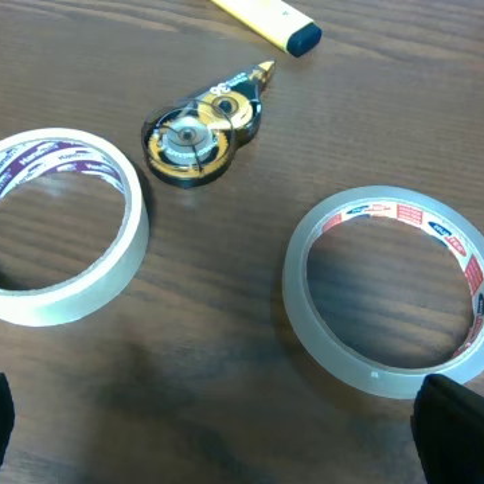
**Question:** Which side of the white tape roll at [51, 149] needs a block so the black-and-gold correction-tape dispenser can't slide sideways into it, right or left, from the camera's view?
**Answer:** Right

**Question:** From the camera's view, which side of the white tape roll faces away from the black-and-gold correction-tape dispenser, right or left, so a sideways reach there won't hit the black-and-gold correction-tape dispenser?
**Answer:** Left

